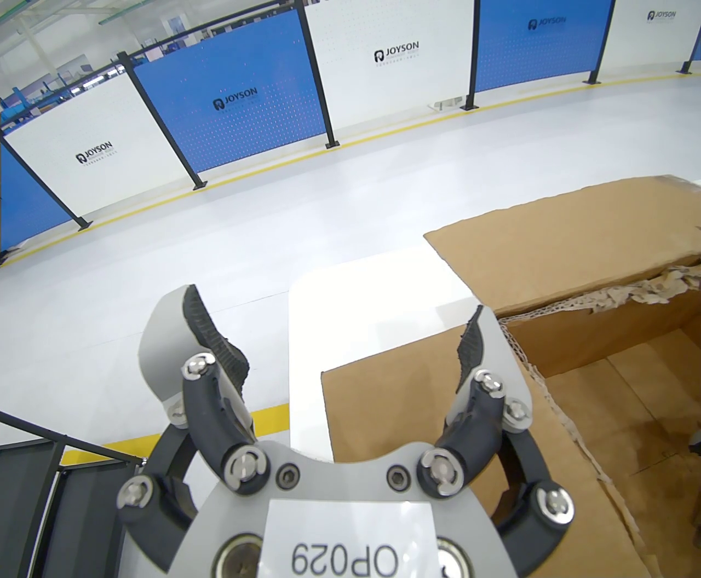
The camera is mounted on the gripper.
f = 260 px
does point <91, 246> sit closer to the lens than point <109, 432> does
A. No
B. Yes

A

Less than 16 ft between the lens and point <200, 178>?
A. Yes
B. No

A

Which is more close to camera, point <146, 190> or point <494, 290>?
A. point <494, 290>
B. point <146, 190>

A

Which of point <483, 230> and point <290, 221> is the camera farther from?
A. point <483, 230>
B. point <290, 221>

B

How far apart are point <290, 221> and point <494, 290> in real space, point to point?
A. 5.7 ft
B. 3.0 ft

A

